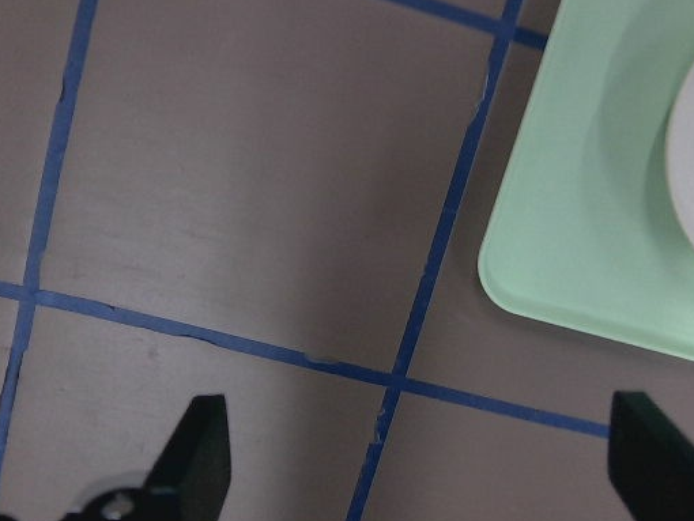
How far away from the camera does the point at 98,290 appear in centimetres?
40.4

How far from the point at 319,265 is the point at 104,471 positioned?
0.198 metres

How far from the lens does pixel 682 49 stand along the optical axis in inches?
15.24

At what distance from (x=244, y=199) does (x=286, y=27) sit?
10.6 centimetres

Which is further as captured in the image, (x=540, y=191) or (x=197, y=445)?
(x=540, y=191)

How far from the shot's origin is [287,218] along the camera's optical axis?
400 mm

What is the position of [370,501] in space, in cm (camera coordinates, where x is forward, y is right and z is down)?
(44.1, 1.7, 16.6)

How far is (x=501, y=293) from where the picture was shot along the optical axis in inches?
16.17

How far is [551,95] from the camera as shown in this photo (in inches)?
15.35

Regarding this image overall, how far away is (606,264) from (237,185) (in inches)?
9.57

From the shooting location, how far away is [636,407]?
0.130 meters

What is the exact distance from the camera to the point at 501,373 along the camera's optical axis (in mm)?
427

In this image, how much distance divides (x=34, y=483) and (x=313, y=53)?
13.03 inches

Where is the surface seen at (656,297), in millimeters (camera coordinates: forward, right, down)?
(418, 207, 25)

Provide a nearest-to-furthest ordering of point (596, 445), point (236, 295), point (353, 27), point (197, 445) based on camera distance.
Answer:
point (197, 445) < point (353, 27) < point (236, 295) < point (596, 445)

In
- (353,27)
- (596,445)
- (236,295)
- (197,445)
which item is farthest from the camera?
(596,445)

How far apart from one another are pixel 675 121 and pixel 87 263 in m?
0.374

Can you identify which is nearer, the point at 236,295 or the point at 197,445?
the point at 197,445

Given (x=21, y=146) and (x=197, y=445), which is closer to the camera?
(x=197, y=445)

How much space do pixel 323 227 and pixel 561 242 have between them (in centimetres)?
15.4

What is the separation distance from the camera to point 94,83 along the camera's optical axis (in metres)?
0.380

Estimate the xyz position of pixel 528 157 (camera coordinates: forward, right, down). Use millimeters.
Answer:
(397, 114, -65)

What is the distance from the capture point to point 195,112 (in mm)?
386
